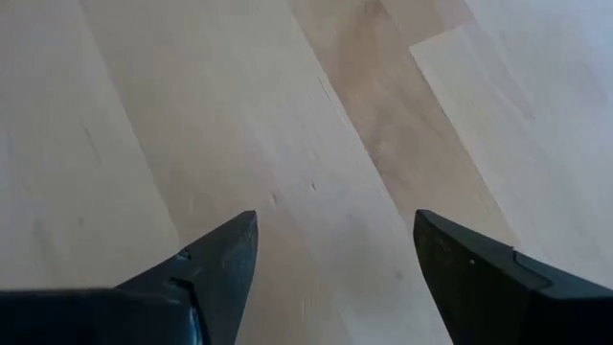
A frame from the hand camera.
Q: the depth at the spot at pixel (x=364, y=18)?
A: 16.5cm
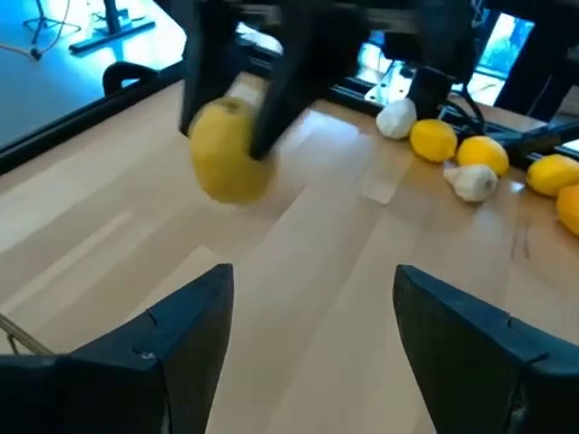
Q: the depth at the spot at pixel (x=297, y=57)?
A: 19.4cm
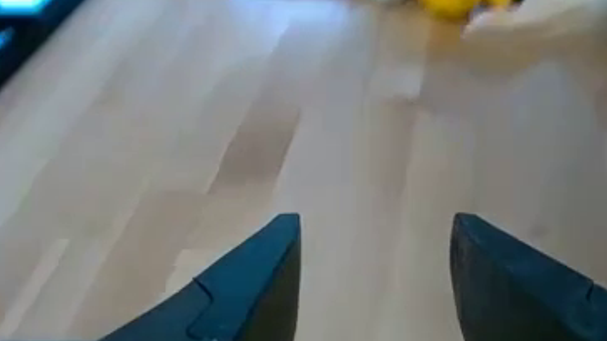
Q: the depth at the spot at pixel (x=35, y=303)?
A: 35.9cm
